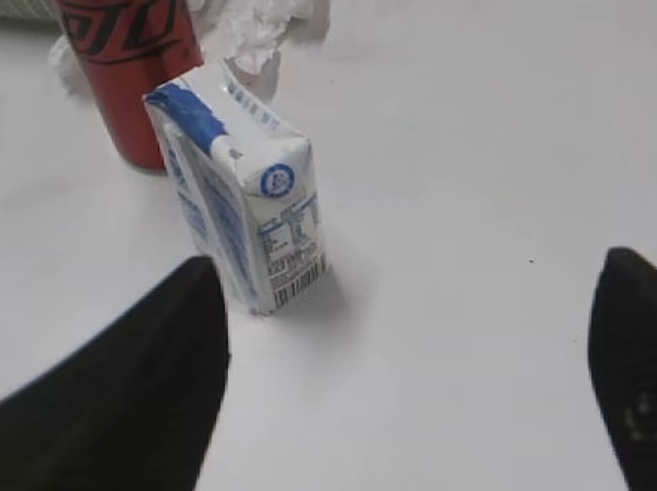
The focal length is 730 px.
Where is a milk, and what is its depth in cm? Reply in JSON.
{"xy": [242, 189], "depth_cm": 26.2}
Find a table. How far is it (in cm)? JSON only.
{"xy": [568, 54], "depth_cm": 46.1}
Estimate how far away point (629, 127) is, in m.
0.43
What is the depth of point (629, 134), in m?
0.42
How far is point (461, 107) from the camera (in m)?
0.43
